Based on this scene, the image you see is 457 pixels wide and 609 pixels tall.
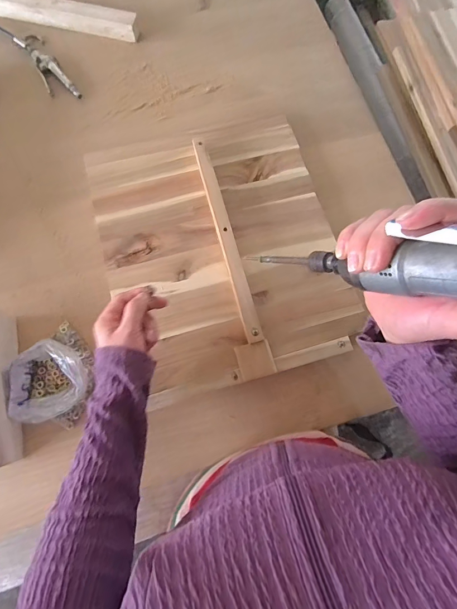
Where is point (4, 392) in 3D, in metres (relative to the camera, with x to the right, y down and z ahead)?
(-0.279, 0.107, 0.443)

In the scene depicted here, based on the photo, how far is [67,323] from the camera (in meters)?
0.510

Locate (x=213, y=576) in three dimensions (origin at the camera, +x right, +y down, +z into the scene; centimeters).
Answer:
(-0.9, 15.8, 22.1)

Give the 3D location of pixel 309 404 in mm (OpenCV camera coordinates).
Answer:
(116, 139, 521)

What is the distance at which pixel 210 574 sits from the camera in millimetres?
223

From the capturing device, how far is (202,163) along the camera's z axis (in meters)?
0.541

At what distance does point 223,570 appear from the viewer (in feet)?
0.733

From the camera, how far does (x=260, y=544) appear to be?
0.234 meters

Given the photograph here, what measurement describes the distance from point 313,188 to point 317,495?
0.455 meters

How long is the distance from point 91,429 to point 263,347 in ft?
0.755

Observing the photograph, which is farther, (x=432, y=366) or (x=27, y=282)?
(x=27, y=282)

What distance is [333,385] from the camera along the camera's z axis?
517 mm

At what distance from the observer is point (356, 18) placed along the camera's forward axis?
2.664 ft

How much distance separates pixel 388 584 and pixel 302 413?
0.320m

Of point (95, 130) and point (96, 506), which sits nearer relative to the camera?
point (96, 506)

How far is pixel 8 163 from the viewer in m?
0.565

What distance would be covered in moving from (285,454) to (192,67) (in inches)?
26.45

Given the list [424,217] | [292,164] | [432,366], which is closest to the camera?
[424,217]

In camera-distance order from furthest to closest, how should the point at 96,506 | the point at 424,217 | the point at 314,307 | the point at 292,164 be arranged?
the point at 292,164
the point at 314,307
the point at 96,506
the point at 424,217

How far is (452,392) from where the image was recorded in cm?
28.9

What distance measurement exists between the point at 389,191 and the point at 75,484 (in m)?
0.588

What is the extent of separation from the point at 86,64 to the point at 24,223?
12.86 inches

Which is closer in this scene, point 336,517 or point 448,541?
point 448,541
